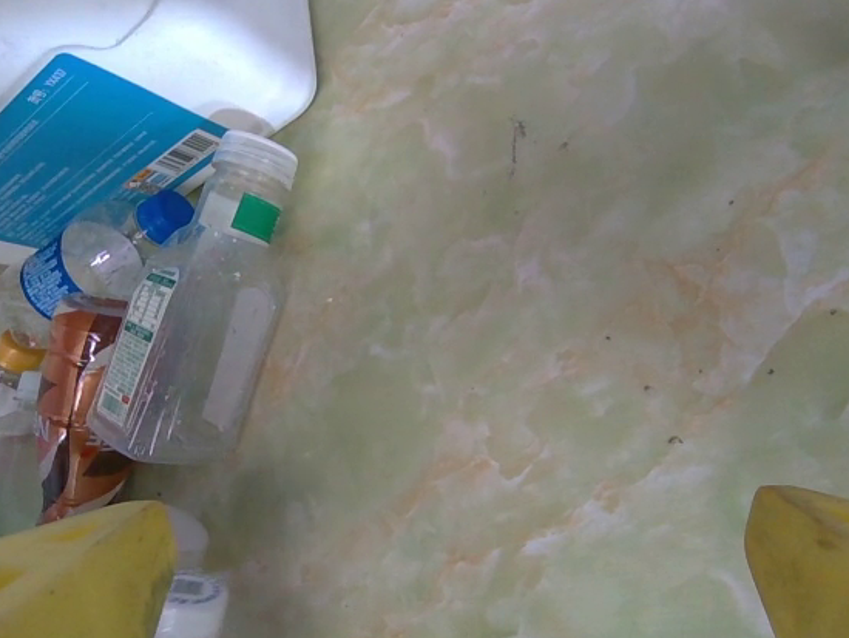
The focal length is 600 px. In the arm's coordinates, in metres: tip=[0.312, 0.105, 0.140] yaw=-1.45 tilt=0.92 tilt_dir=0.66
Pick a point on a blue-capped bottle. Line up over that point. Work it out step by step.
Blue-capped bottle: pixel (98, 257)
Where the gripper would land: (679, 499)
Offset right in the image ≈ -0.301 m
Offset up in the image ≈ 0.138 m
Image right, in the arm's axes = (cos(yaw), sin(yaw)) = (cos(-1.45), sin(-1.45)) = (0.121, -0.993)
Image up, in the arm's axes = (-sin(yaw), cos(yaw)) = (0.993, 0.121)
Move = offset right * image right + offset up * image up = -0.301 * (0.121, -0.993) + 0.138 * (0.993, 0.121) = (0.101, 0.316) m
New position = tip + move = (0.312, 0.105) + (0.101, 0.316) = (0.413, 0.421) m
Distance to move = sqrt(0.101^2 + 0.316^2) = 0.332 m
Already lined up (within 0.02 m)? 0.332 >= 0.02, so no
